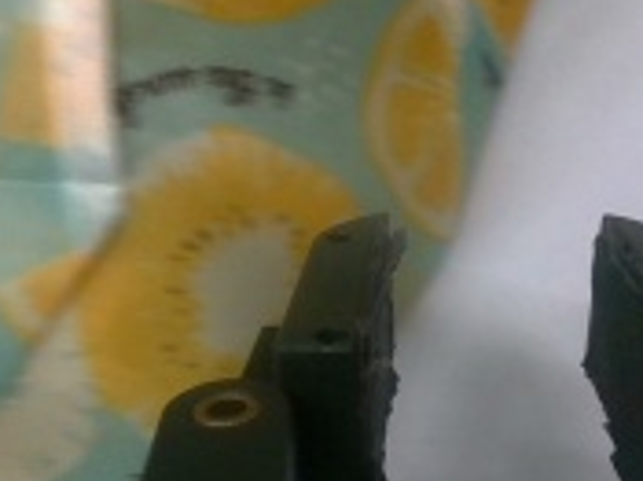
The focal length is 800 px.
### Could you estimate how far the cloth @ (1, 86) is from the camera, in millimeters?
The cloth @ (1, 86) sits about 107 mm away.

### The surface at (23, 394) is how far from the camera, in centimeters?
I'd estimate 11.0 cm.

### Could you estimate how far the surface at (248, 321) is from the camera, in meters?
I'd say 0.118 m.

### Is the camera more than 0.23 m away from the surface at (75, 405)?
No.

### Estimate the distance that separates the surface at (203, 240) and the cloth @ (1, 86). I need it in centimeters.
It comes to 3.2 cm.

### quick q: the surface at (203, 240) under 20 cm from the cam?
Yes.

